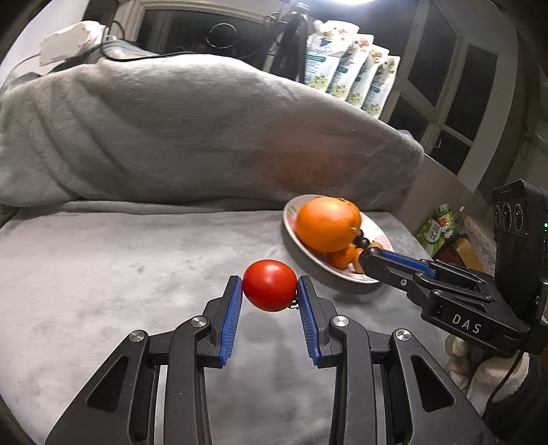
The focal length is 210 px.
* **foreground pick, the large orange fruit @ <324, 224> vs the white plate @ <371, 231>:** large orange fruit
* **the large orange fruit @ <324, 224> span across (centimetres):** 7
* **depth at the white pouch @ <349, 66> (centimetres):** 37
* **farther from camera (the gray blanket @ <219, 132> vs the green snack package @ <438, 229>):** green snack package
